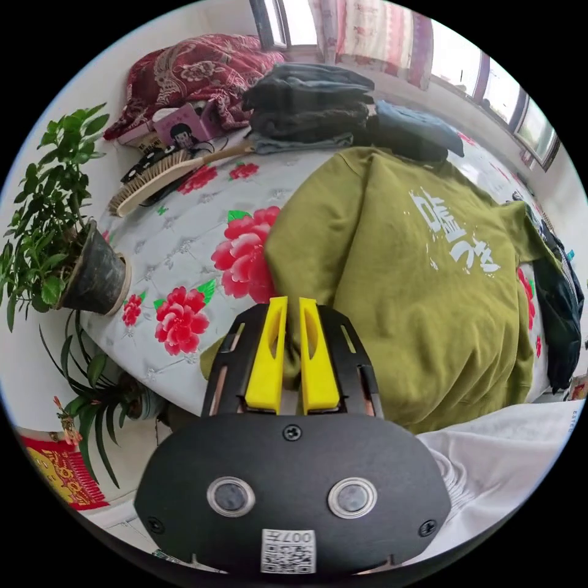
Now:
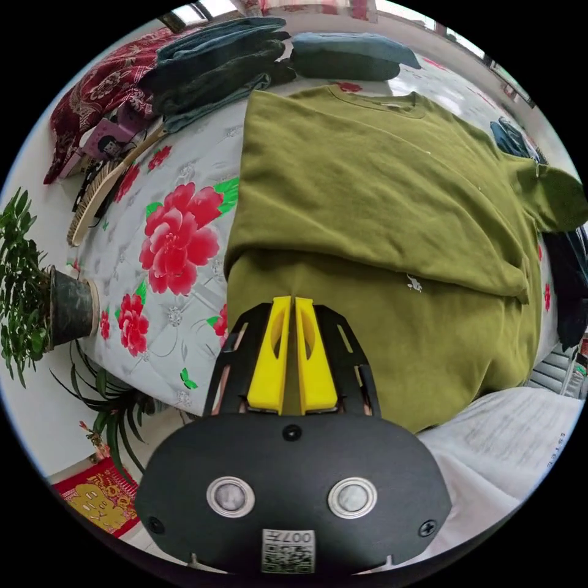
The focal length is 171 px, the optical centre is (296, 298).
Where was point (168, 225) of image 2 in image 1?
[258, 237]
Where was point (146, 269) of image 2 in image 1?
[220, 270]
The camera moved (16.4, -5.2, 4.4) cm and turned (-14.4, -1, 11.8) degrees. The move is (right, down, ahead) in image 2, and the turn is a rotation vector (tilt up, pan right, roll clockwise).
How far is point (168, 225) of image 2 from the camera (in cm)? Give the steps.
Match in image 1: (258, 237)
Lens distortion: too large to triangulate
Depth ≈ 29.9 cm
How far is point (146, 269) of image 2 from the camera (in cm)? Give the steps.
Match in image 1: (220, 270)
Lens distortion: too large to triangulate
Depth ≈ 31.0 cm
